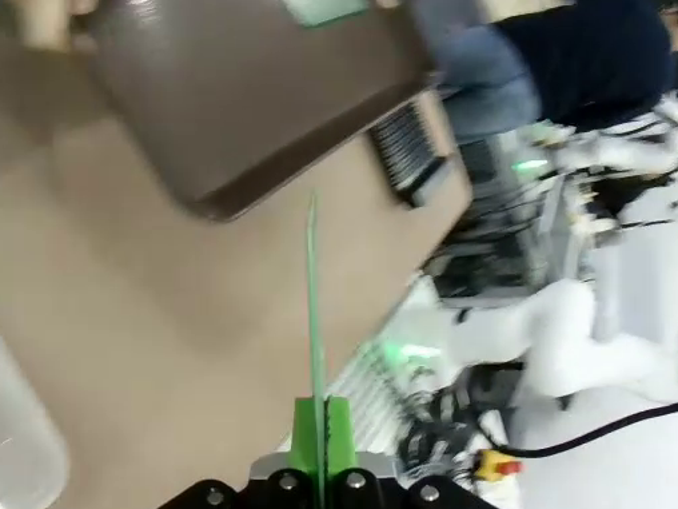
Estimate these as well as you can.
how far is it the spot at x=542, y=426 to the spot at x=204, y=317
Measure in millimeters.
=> Approximately 2925 mm
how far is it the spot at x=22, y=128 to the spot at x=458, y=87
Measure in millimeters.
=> Approximately 1211 mm
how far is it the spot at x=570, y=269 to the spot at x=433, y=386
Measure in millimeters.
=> Approximately 1463 mm
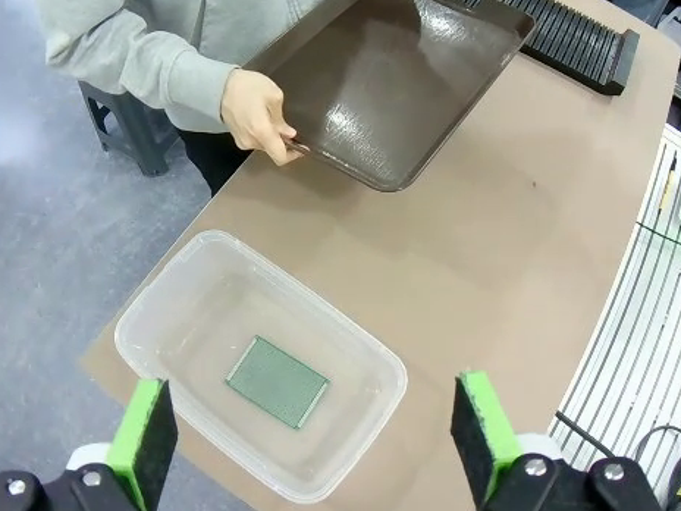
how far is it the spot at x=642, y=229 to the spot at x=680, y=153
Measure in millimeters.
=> Approximately 254 mm
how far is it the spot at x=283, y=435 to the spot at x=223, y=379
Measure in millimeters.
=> Approximately 111 mm
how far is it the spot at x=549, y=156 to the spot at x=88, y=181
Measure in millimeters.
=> Approximately 1615 mm
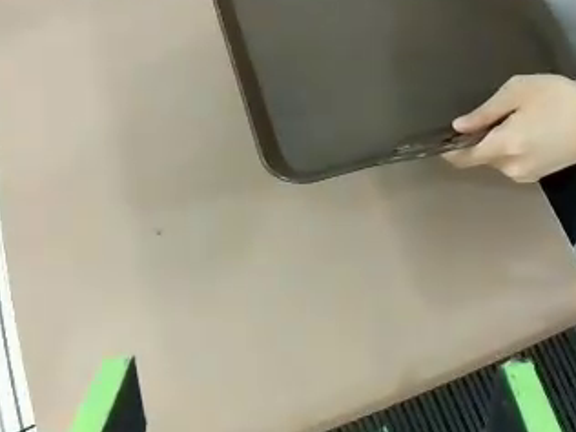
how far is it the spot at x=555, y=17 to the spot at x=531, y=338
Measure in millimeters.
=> Approximately 312 mm
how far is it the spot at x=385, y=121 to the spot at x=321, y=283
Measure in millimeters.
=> Approximately 205 mm
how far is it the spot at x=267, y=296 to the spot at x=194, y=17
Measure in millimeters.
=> Approximately 386 mm
